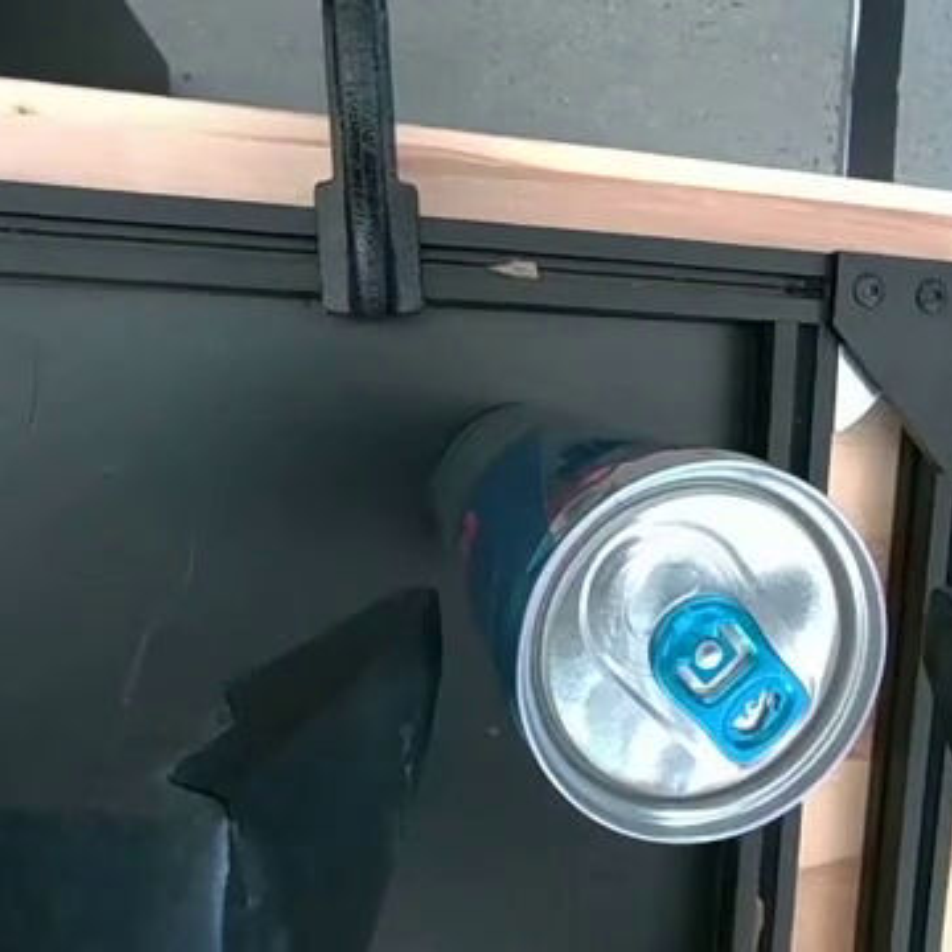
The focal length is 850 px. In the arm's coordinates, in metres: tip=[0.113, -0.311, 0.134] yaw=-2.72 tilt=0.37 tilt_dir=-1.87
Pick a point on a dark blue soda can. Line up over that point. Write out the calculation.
Dark blue soda can: pixel (665, 628)
Going straight down, the gripper lands at: (682, 623)
Gap right in the picture ≈ -0.002 m
Gap up in the picture ≈ 0.000 m
Picture right, in the arm's axes = (cos(yaw), sin(yaw)) = (cos(-2.72), sin(-2.72)) = (-0.912, -0.409)
Picture up, in the arm's axes = (-sin(yaw), cos(yaw)) = (0.409, -0.912)
Move = gap right * picture right + gap up * picture up = -0.002 * (-0.912, -0.409) + 0.000 * (0.409, -0.912) = (0.002, 0.001) m
Goal = tip + move = (0.113, -0.311) + (0.002, 0.001) = (0.115, -0.310) m
Distance to move = sqrt(0.002^2 + 0.001^2) = 0.002 m
Lined up already (within 0.02 m)? 0.002 < 0.02, so yes
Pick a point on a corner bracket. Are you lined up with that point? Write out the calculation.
Corner bracket: pixel (926, 368)
Going straight down, the gripper lands at: (682, 623)
Gap right in the picture ≈ 0.109 m
Gap up in the picture ≈ 0.039 m
Picture right, in the arm's axes = (cos(yaw), sin(yaw)) = (cos(-2.72), sin(-2.72)) = (-0.912, -0.409)
Picture up, in the arm's axes = (-sin(yaw), cos(yaw)) = (0.409, -0.912)
Move = gap right * picture right + gap up * picture up = 0.109 * (-0.912, -0.409) + 0.039 * (0.409, -0.912) = (-0.083, -0.080) m
Goal = tip + move = (0.113, -0.311) + (-0.083, -0.080) = (0.030, -0.391) m
Distance to move = sqrt((-0.083)^2 + (-0.080)^2) = 0.115 m
Lined up (within 0.02 m)? 0.115 >= 0.02, so no
